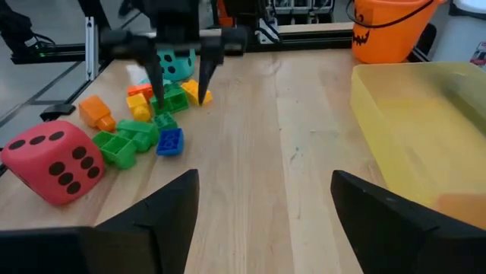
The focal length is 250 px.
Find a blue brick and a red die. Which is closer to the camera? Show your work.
Blue brick: at (171, 140), depth: about 36.1 cm
Red die: at (53, 157), depth: about 27.5 cm
Compare the depths: 27.5 < 36.1
Closer: red die
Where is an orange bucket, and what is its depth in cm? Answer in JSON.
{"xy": [390, 21], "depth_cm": 43.6}
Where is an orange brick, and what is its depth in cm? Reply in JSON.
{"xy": [95, 113], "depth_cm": 38.9}
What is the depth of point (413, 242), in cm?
6.1
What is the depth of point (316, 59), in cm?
55.7
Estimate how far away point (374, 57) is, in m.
0.50
